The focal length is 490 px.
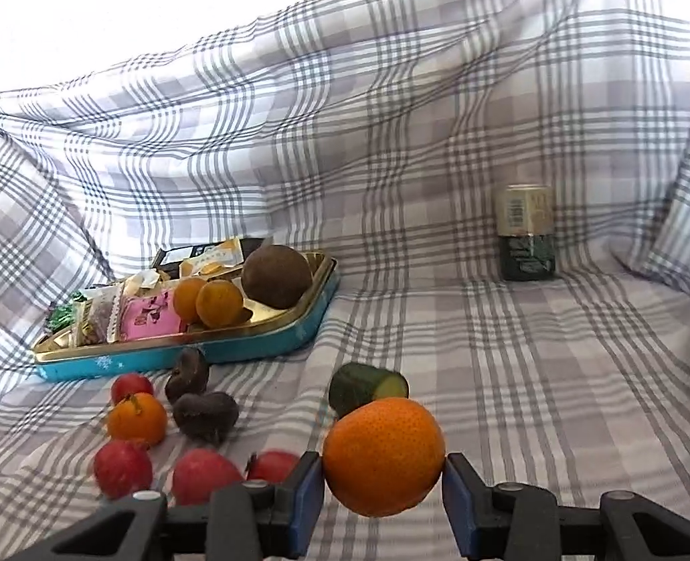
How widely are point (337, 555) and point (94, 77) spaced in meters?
0.58

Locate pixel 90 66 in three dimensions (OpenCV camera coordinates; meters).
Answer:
(-0.345, -0.296, 0.570)

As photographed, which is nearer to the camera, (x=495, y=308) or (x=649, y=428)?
(x=649, y=428)

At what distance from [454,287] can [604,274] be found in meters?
0.15

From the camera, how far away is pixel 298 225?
1.878ft

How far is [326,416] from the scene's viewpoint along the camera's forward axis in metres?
0.30

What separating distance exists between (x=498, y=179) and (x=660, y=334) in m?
0.23

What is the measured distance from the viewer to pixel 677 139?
0.39m

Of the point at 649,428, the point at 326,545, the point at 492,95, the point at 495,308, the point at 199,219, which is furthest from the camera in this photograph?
the point at 199,219

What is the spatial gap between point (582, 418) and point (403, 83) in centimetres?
35.1

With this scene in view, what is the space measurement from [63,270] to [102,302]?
192mm

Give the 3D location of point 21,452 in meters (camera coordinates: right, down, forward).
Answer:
(-0.253, 0.121, 0.310)

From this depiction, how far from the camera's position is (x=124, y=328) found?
41.7 cm

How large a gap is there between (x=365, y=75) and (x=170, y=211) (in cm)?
27.4

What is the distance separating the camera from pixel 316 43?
1.607 ft

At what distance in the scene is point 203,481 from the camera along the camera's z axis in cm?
21.3

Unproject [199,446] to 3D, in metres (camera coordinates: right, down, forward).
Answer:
(-0.093, 0.101, 0.293)

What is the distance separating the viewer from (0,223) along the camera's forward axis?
1.652ft

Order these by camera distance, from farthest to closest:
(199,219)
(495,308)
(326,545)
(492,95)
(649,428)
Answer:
(199,219), (492,95), (495,308), (649,428), (326,545)

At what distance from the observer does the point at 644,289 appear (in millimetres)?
382

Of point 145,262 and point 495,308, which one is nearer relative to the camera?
point 495,308

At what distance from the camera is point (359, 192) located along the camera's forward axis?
537mm

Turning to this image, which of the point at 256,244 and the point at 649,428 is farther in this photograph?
the point at 256,244
